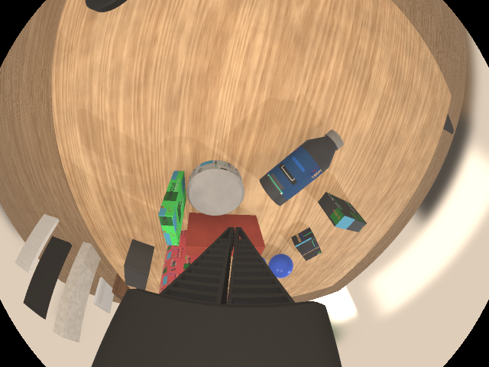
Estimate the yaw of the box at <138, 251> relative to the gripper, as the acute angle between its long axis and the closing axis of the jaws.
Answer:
58 deg
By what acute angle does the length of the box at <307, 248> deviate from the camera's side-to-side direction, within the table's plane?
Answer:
59 deg
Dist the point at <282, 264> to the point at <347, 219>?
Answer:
194 millimetres
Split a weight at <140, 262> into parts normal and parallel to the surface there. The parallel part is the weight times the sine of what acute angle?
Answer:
90 deg
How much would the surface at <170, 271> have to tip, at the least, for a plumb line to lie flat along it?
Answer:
2 deg
